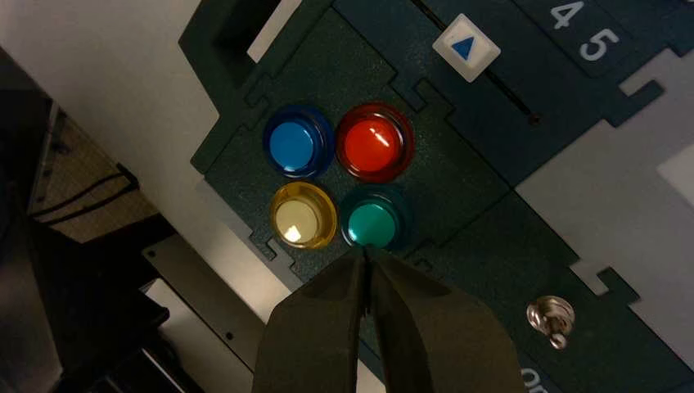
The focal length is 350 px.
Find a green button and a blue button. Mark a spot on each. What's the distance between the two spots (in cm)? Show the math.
Green button: at (371, 223), depth ≈ 14.9 cm
Blue button: at (290, 138), depth ≈ 15.0 cm
Offset in the image plane ≈ 5.0 cm
Depth offset = 15.0 - 14.9 = 0.1 cm
Distance = √(offset in the image plane² + depth offset²) = √(5.0² + 0.1²) = 5.0 cm
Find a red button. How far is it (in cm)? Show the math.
Pixel: (371, 143)
Edge pixels: (344, 144), (398, 144)
Apparent size = 398 - 344 = 54 px
Actual size ≈ 2.2 cm
Depth = focal length × actual size / apparent size = 350 × 2.2 / 54 = 14.3 cm
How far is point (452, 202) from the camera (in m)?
0.144
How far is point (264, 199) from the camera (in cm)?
17.1
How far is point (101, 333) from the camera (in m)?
0.279
